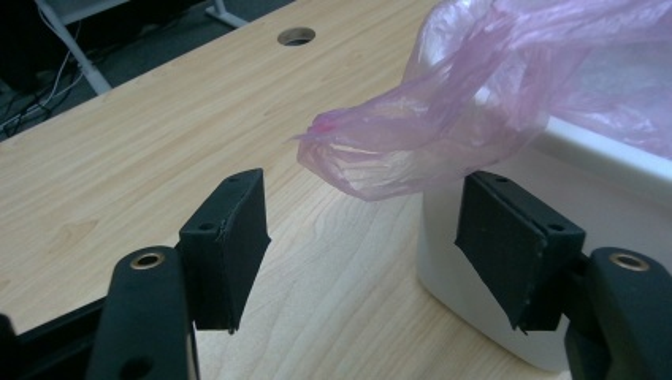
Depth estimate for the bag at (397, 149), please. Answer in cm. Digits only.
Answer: 10.9
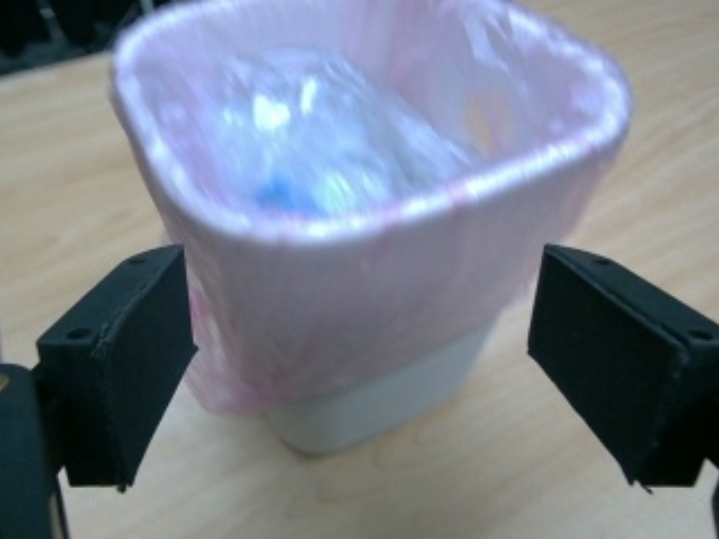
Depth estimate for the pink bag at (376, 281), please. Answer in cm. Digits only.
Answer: 11.9
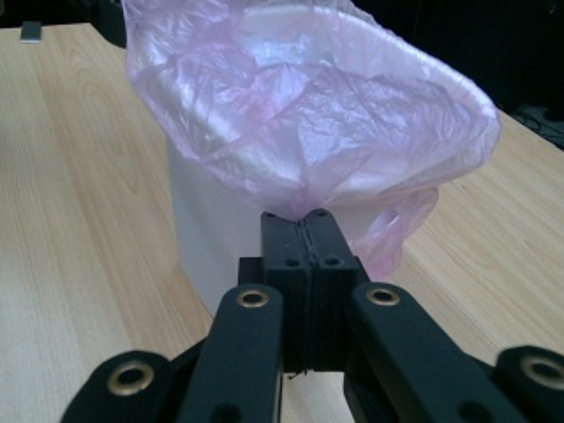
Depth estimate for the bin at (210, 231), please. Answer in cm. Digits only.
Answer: 18.8
